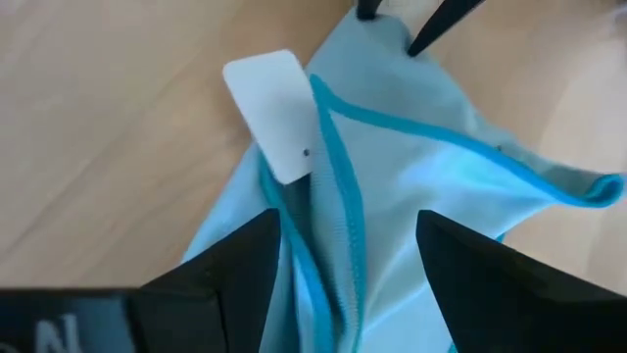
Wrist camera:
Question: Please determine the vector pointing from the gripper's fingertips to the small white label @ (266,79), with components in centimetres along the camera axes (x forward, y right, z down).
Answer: (1.8, -2.9, -5.6)

